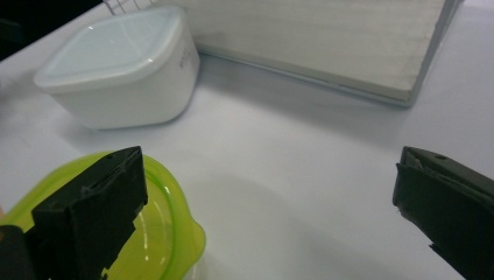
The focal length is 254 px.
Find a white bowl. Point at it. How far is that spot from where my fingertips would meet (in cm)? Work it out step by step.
Where the fingertips would meet: pixel (266, 154), depth ≈ 11.2 cm
White bowl: pixel (121, 67), depth ≈ 18.7 cm
Forward = object depth - fingertip depth = 18.7 - 11.2 = 7.5 cm
Right of the fingertips ≈ -10.2 cm
Down from the fingertips ≈ -6.0 cm
Straight-line distance = sqrt(forward^2 + right^2 + down^2) = sqrt(7.5^2 + (-10.2)^2 + (-6.0)^2) = 14.0 cm
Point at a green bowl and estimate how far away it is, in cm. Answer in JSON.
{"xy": [152, 232], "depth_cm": 16.4}
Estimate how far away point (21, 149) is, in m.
0.260
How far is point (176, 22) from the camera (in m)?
0.219
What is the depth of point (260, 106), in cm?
22.3
